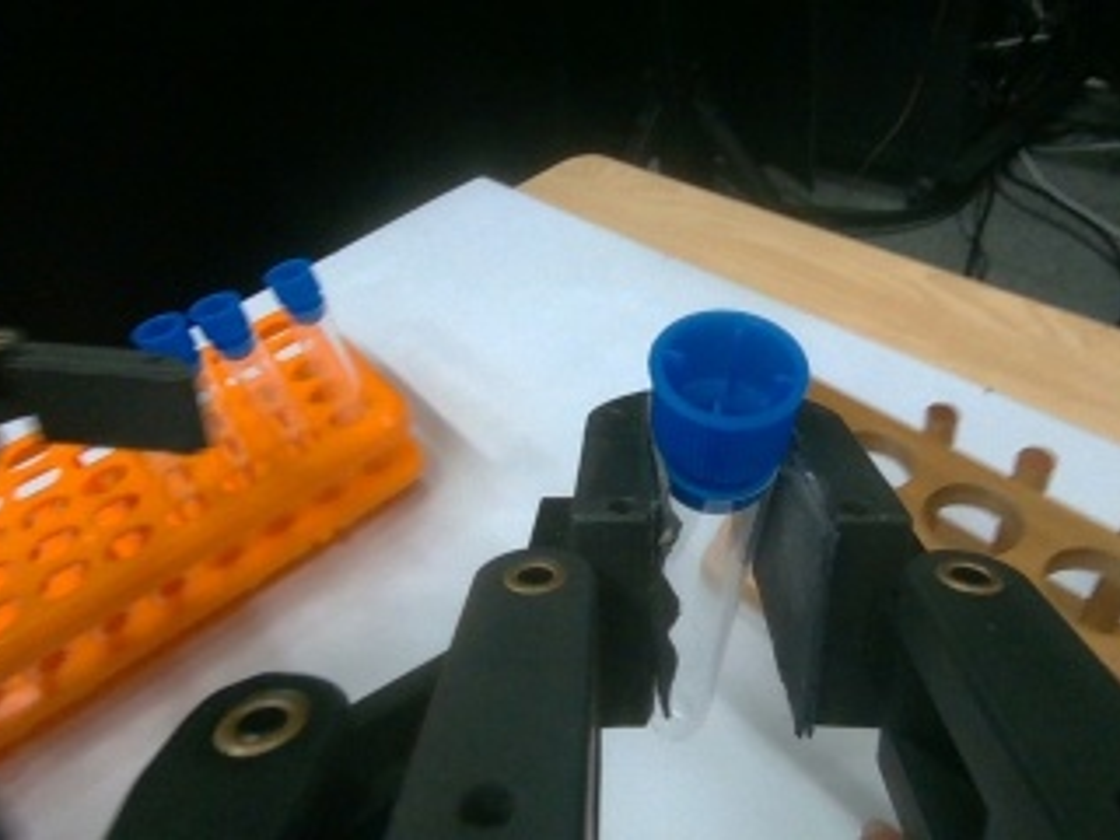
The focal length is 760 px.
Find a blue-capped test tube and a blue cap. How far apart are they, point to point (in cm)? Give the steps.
Blue-capped test tube: pixel (292, 278), depth ≈ 26.3 cm
Blue cap: pixel (729, 365), depth ≈ 7.5 cm
Difference in the image plane ≈ 13.5 cm
Depth difference = 26.3 − 7.5 = 18.8 cm
Distance = √(difference in the image plane² + depth difference²) = √(13.5² + 18.8²) = 23.1 cm
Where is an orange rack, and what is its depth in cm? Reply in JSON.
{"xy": [120, 540], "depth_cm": 28.3}
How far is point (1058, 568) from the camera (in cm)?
17.5
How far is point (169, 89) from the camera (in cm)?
82.4
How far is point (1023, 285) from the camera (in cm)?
139.3
